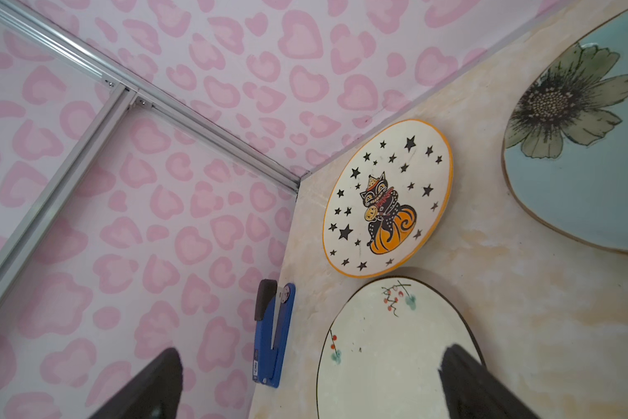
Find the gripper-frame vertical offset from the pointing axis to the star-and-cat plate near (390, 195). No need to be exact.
8 cm down
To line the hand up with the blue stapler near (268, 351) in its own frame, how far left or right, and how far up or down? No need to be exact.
6 cm to the left / 30 cm down
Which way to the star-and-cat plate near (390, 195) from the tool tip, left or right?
right
